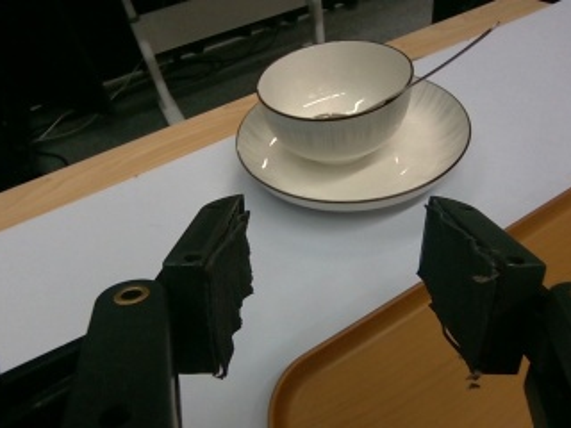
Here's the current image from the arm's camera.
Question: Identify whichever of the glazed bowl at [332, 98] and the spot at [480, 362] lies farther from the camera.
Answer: glazed bowl at [332, 98]

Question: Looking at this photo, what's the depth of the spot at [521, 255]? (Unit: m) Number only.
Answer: 0.074

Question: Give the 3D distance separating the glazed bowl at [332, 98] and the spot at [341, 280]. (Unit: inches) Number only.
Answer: 6.5

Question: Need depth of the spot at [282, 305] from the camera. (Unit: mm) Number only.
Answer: 240

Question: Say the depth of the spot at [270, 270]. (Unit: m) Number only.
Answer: 0.261

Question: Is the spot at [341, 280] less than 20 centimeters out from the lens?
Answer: nope

